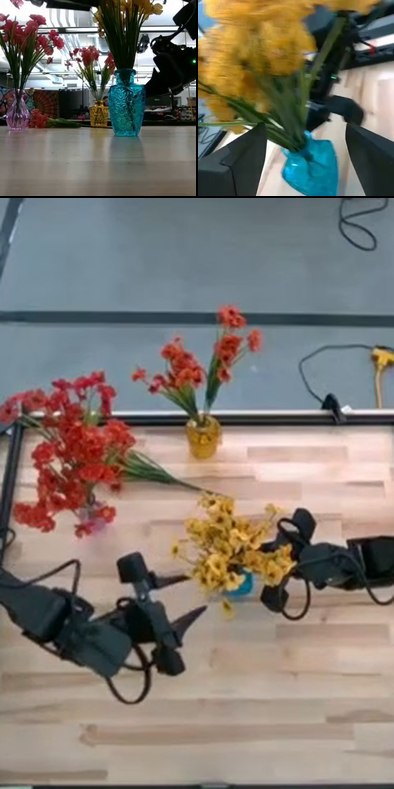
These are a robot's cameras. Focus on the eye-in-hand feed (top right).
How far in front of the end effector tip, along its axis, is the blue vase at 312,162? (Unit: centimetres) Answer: Approx. 9.8 centimetres.
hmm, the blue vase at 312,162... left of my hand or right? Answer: My answer: right.
